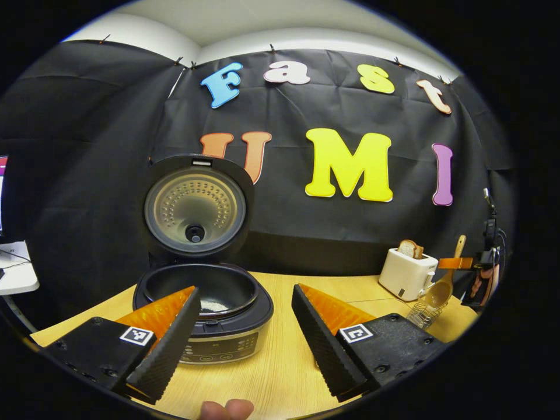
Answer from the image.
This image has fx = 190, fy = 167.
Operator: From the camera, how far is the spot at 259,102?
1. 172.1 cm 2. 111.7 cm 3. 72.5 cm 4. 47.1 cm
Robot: 3. 72.5 cm
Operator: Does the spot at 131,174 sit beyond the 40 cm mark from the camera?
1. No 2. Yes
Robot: 2. Yes
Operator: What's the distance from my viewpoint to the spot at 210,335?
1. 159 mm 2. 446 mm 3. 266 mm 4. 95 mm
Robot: 1. 159 mm
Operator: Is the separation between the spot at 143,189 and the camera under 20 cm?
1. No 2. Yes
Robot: 1. No
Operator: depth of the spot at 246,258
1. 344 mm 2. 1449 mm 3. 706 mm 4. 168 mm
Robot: 3. 706 mm
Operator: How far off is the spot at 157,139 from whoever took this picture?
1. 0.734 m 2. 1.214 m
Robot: 1. 0.734 m
